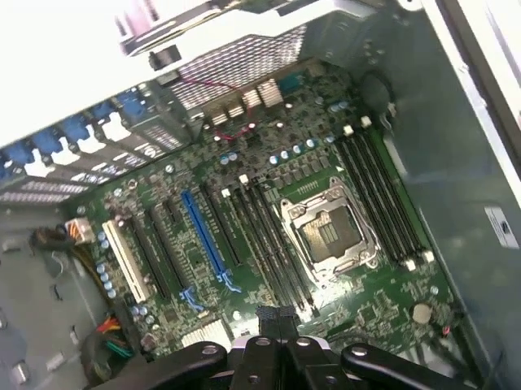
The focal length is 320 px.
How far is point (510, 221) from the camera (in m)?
0.211
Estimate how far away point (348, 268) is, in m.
0.330
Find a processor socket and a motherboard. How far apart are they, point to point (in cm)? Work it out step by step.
Processor socket: at (326, 227), depth ≈ 33.4 cm
Motherboard: at (285, 209), depth ≈ 33.4 cm
Difference across the image ≈ 4.7 cm
Depth difference = 33.4 - 33.4 = 0.0 cm
Straight-line distance = sqrt(difference across the image^2 + depth difference^2) = sqrt(4.7^2 + 0.0^2) = 4.7 cm
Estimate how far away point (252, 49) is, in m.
0.242
